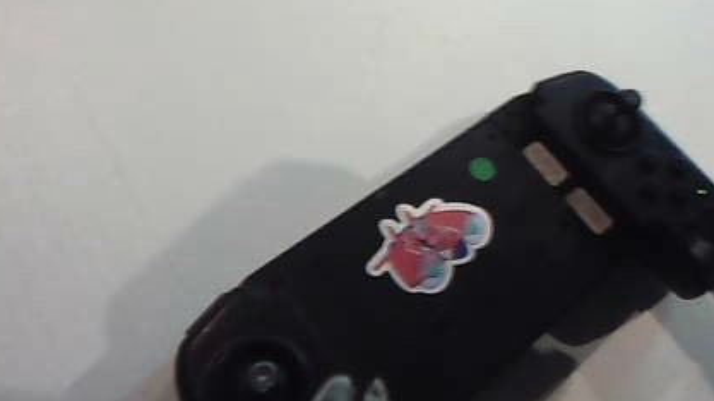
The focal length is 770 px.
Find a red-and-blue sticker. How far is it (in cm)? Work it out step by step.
Pixel: (432, 239)
Endpoints: (378, 228), (473, 259)
Apparent size = sqrt((473 - 378)^2 + (259 - 228)^2) = 100 px
Actual size ≈ 3.7 cm
Depth = focal length * actual size / apparent size = 770 * 3.7 / 100 = 28.5 cm
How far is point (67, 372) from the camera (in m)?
0.260
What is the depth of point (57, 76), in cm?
30.0
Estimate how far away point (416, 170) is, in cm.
30.7
